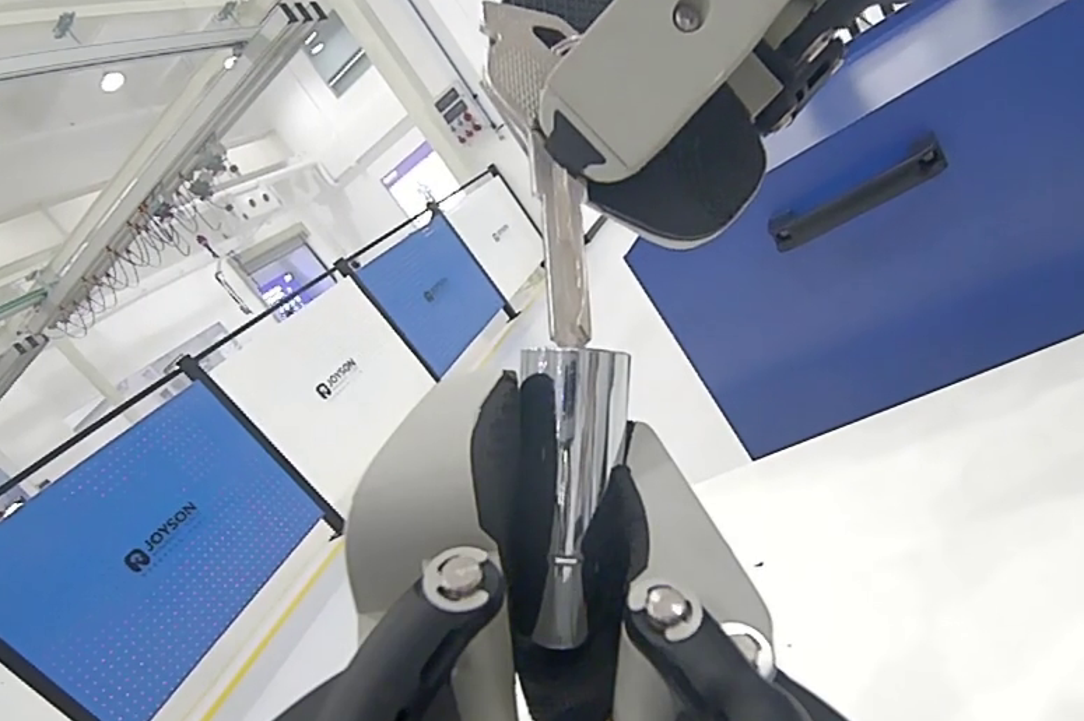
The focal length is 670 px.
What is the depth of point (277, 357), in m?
3.73
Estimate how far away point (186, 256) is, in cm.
639.0
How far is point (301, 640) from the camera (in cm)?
274.0
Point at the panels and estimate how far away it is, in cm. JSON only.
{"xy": [58, 554], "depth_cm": 256.9}
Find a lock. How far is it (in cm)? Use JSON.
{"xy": [578, 468], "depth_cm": 11.7}
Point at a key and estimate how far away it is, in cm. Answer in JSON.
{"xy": [567, 248], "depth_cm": 12.1}
